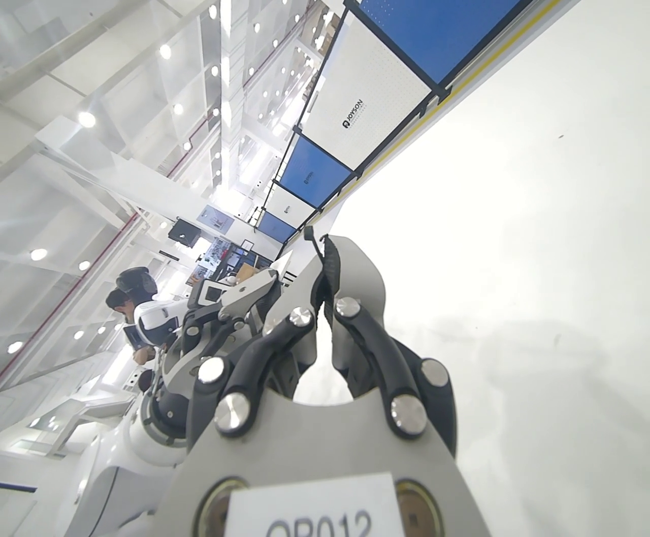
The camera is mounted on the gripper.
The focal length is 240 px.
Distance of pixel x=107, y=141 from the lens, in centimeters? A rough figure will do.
approx. 398cm
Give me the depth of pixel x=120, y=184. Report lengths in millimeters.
approx. 3780mm
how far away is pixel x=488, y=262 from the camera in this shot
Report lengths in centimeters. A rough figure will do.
approx. 20cm
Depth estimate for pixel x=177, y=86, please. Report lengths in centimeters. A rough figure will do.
approx. 464cm
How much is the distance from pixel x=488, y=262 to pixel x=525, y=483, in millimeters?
approx. 146mm
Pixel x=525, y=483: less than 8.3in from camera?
yep
